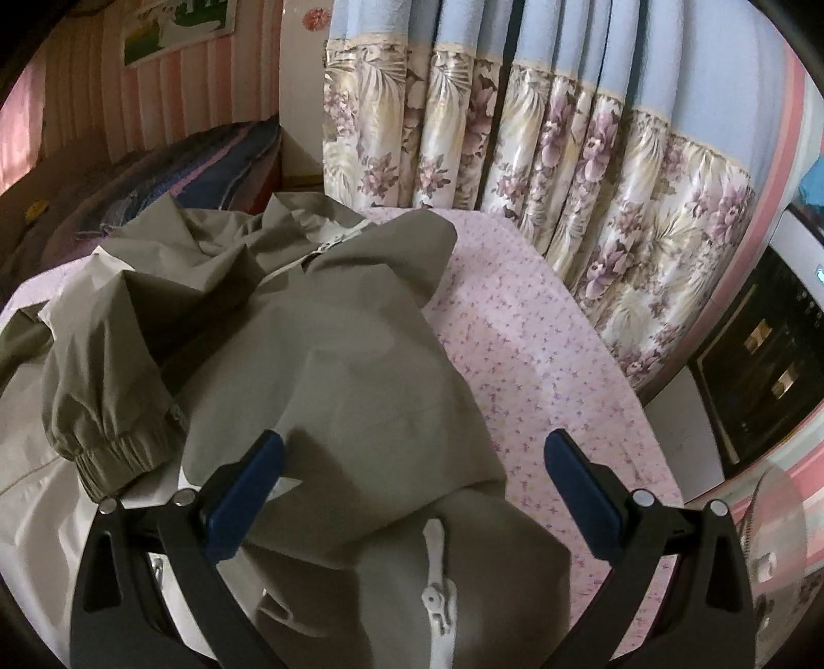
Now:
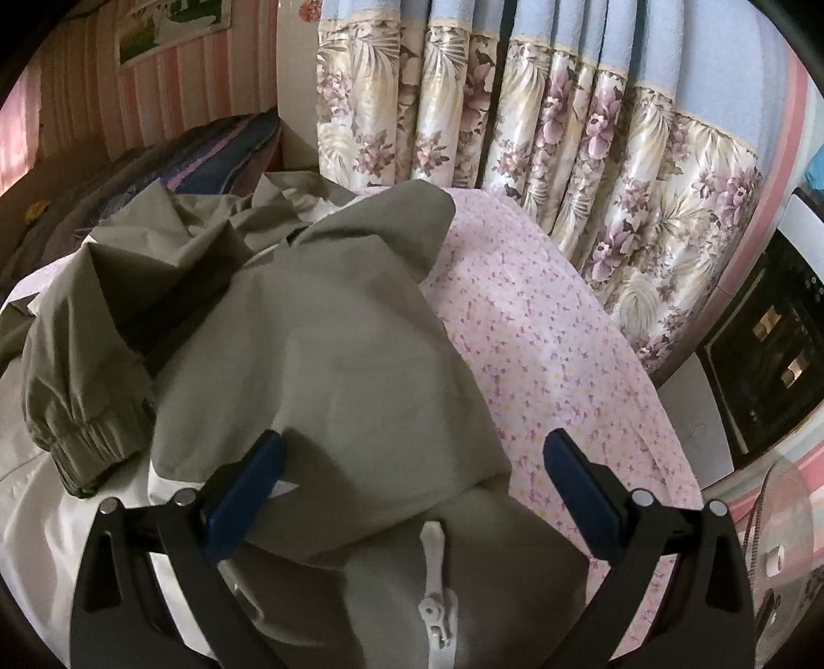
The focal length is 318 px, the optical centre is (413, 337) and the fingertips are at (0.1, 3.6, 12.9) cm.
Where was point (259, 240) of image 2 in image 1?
[270, 260]
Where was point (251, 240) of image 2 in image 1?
[262, 260]
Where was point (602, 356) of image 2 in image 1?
[590, 375]
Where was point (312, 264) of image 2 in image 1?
[324, 289]
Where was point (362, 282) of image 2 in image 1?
[370, 305]
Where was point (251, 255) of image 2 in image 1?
[263, 275]
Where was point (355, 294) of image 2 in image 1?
[363, 314]
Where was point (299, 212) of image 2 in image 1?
[307, 233]
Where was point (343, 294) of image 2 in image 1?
[352, 314]
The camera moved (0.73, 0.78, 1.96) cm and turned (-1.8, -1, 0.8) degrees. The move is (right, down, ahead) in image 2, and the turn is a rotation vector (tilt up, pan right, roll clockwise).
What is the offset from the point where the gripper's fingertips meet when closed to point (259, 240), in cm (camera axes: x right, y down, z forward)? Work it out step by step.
Match in image 1: (270, 260)
Lens distortion: too large to triangulate
Depth ~ 24.2 cm
Right of the camera ~ -13.3 cm
Down from the camera ~ -8.4 cm
From the fingertips = (right, down, depth) - fingertips = (-13.3, -8.4, 24.2) - (0.1, 3.6, 12.9) = (-13.4, -12.0, 11.3) cm
Would closing now pinch that exact spot? no
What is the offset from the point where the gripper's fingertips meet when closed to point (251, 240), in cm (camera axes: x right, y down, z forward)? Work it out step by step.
Match in image 1: (262, 260)
Lens distortion: too large to triangulate
Depth ~ 24.1 cm
Right of the camera ~ -14.1 cm
Down from the camera ~ -8.4 cm
From the fingertips = (right, down, depth) - fingertips = (-14.1, -8.4, 24.1) - (0.1, 3.6, 12.9) = (-14.2, -12.0, 11.2) cm
Would closing now pinch that exact spot? no
